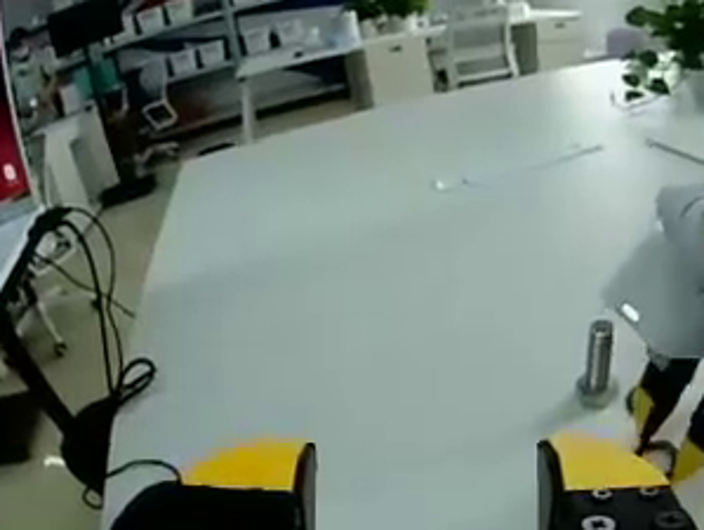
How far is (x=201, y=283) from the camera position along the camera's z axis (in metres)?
0.633

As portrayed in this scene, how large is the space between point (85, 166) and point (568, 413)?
391.8cm

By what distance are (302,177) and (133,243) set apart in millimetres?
2382

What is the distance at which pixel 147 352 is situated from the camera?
520mm

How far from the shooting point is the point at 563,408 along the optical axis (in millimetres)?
335

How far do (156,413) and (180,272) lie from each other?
0.287 m

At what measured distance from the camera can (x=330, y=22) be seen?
335.6 centimetres

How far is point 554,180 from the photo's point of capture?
0.681 m

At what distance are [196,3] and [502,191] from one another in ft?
17.189

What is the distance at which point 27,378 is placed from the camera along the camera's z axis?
0.614 metres

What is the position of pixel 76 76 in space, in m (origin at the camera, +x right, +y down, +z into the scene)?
(-2.296, -1.456, 3.423)

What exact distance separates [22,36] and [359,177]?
510.0 cm

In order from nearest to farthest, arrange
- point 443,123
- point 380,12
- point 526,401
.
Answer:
point 526,401 < point 443,123 < point 380,12

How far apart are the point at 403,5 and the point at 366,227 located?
317.9cm

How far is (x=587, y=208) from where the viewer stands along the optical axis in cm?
58.8

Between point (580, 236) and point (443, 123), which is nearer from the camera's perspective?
point (580, 236)

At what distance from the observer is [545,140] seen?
84.1 cm

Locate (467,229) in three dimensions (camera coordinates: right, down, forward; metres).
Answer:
(0.142, -0.043, 0.606)

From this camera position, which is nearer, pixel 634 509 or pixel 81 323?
pixel 634 509

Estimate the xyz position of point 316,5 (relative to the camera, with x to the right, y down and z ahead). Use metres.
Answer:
(-0.447, -2.765, 4.883)

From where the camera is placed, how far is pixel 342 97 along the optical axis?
4650 millimetres

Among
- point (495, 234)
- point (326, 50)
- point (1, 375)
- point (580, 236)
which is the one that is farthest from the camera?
point (326, 50)

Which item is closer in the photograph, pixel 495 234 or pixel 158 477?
pixel 158 477
